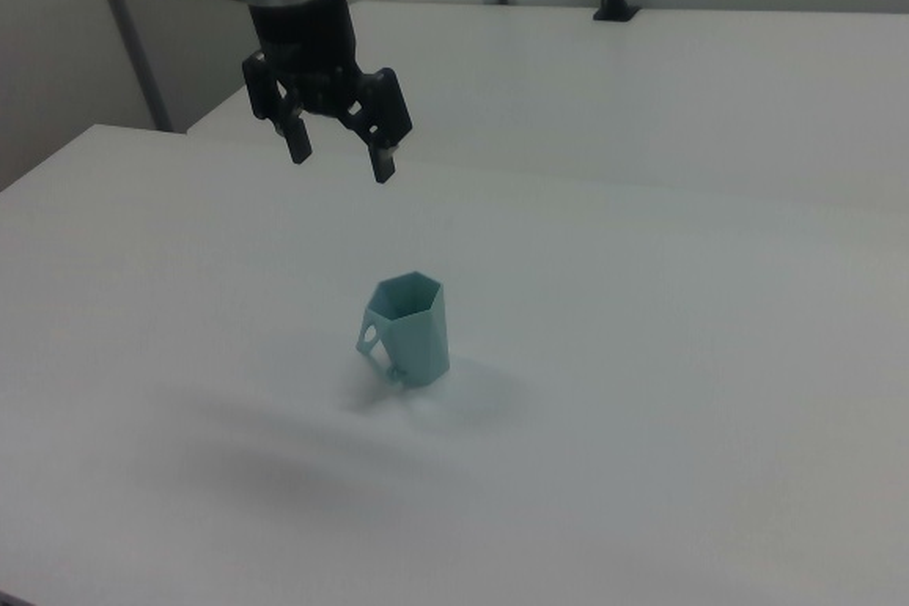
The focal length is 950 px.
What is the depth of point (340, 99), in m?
0.771
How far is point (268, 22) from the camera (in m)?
0.720
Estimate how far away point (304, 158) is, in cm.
85.8
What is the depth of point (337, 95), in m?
0.770
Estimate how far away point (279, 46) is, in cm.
73.1
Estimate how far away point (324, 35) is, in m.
0.729
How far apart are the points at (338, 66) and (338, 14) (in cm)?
4.1
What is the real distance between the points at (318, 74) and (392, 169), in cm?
10.0
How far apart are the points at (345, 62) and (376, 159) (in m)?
0.088
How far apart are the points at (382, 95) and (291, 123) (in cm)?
12.4
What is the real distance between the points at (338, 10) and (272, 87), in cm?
12.6
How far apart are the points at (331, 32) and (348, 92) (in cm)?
5.3
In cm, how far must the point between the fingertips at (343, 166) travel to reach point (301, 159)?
4.3
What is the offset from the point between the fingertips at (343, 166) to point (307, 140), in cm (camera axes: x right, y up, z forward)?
-3.5, 2.4, 1.8
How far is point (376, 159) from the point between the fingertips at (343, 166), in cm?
5.5
